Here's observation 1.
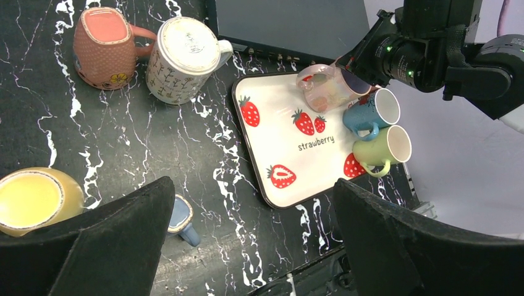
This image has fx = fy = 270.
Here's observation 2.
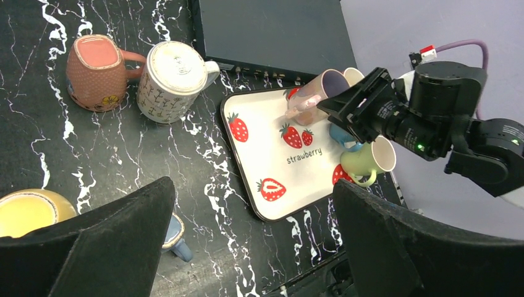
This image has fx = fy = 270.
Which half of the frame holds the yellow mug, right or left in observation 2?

left

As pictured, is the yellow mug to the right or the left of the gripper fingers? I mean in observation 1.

left

